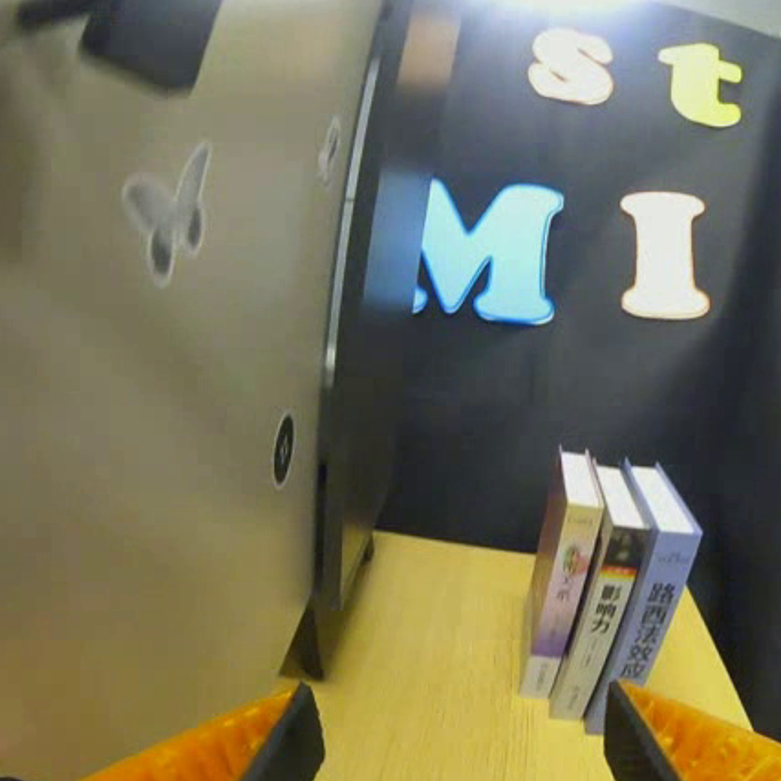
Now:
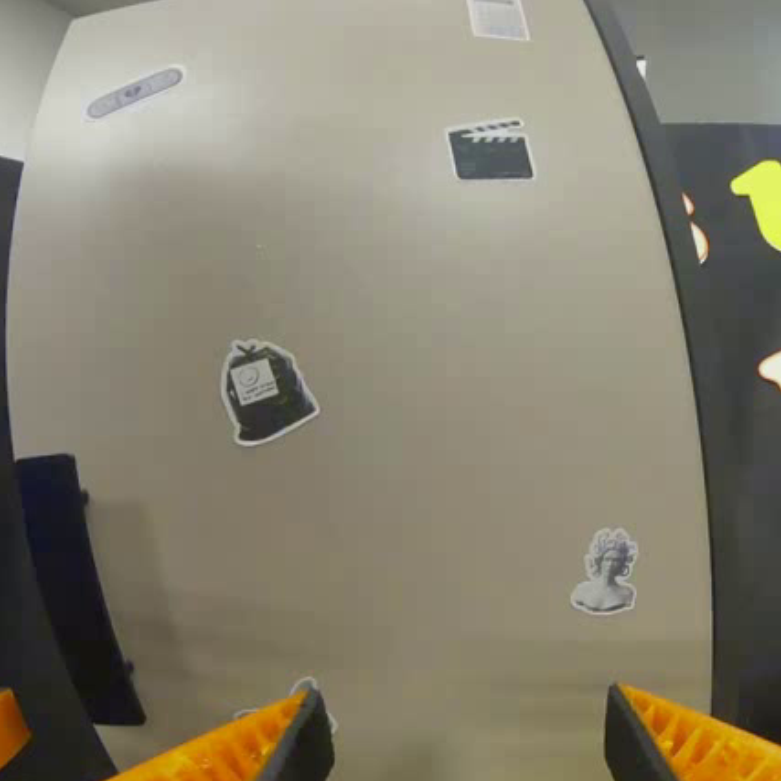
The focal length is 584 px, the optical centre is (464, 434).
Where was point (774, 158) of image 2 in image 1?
[714, 44]
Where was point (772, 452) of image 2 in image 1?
[605, 274]
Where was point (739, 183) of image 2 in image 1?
[668, 54]
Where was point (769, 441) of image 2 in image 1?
[605, 264]
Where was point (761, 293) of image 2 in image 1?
[651, 144]
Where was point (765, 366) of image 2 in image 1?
[627, 200]
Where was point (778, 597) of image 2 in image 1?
[563, 408]
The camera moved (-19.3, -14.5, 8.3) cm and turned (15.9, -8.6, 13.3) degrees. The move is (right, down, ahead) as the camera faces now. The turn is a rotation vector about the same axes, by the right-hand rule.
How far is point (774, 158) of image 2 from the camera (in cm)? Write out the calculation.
Same point in image 1: (714, 44)
Lens distortion: too large to triangulate
Depth by eye: about 110.6 cm
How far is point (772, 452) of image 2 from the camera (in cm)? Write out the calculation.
Same point in image 1: (605, 274)
Lens distortion: too large to triangulate
Depth by eye: about 89.3 cm
